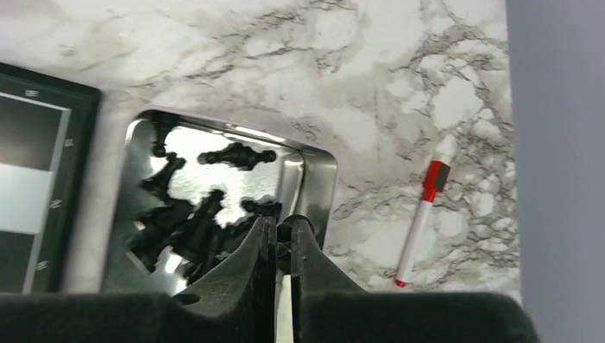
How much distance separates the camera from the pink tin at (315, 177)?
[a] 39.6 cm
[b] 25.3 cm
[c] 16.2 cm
[b]
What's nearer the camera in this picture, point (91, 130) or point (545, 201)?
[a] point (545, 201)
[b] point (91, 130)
[b]
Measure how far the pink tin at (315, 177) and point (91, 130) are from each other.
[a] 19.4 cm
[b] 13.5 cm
[b]
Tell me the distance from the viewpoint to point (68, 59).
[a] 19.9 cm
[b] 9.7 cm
[a]
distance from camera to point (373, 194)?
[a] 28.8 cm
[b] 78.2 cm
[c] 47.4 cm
[a]
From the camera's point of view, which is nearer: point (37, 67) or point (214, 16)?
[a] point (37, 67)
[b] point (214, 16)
[a]
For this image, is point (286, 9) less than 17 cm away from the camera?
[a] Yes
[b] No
[b]
